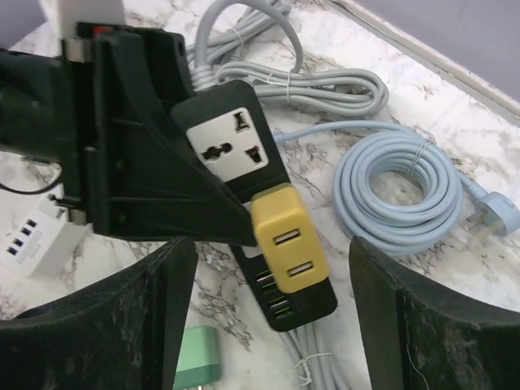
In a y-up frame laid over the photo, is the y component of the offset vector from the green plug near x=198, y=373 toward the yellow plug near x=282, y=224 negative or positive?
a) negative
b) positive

b) positive

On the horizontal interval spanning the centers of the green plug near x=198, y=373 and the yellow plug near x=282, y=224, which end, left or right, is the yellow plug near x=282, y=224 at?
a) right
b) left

a) right

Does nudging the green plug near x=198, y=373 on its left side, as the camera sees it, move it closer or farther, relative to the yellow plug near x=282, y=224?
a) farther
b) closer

b) closer

